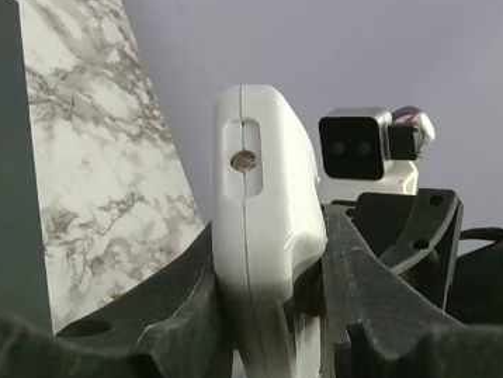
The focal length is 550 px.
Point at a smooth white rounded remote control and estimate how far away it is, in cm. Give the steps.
Position in the image: (267, 210)
Opposite edges: (214, 256), (319, 256)
Apparent size = 319 − 214 = 105 px
Actual size ≈ 2.1 cm
Depth = focal length × actual size / apparent size = 550 × 2.1 / 105 = 11.0 cm
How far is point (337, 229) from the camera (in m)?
0.130
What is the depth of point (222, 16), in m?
0.822
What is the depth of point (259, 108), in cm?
11.5
